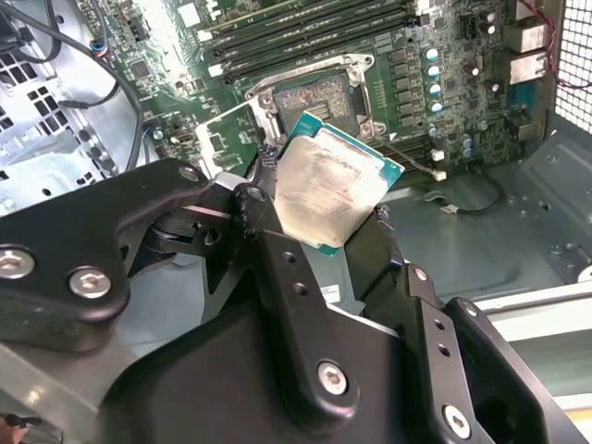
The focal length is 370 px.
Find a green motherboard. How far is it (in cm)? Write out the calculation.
Location: (393, 71)
Edge pixels: (135, 88), (511, 88)
Apparent size = 511 - 135 = 376 px
Physical size ≈ 29.6 cm
Distance = focal length · physical size / apparent size = 370 · 29.6 / 376 = 29.1 cm
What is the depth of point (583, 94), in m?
0.223
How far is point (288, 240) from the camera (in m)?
0.094
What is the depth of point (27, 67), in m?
0.281
